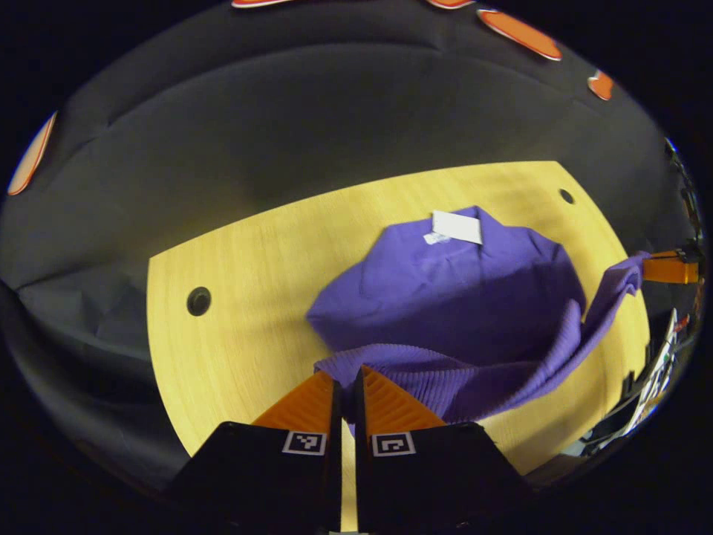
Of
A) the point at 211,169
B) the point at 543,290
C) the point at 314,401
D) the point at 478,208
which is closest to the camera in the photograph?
the point at 314,401

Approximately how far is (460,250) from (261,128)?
0.350m

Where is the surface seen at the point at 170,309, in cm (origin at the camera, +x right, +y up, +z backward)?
(-34.7, -8.7, -33.8)

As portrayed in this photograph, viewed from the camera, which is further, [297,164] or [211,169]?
[297,164]

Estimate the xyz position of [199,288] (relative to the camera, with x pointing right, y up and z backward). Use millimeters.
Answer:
(-279, -42, -355)

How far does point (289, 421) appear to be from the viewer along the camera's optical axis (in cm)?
7.3

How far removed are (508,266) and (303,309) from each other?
34.2cm

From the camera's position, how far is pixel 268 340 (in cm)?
30.8

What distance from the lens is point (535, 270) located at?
33.6cm

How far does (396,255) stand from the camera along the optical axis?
0.352 metres

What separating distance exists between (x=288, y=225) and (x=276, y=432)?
38.3 cm

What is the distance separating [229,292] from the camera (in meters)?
0.349

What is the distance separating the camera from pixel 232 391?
274 mm

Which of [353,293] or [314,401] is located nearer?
[314,401]

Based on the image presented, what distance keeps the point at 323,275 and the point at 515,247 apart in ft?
1.109

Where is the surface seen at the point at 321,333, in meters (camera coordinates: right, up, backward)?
(-0.048, -0.103, -0.313)

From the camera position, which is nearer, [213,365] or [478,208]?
[213,365]

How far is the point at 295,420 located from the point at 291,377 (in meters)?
0.241

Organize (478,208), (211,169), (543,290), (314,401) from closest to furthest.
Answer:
1. (314,401)
2. (211,169)
3. (543,290)
4. (478,208)

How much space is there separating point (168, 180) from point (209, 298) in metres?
0.229

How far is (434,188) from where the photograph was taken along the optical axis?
1.398 ft

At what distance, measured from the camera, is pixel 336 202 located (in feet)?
1.369

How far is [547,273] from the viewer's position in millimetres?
325
